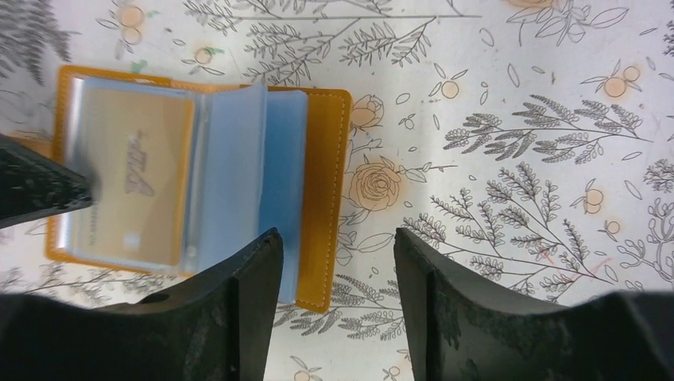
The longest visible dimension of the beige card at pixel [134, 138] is 3.4 inches.
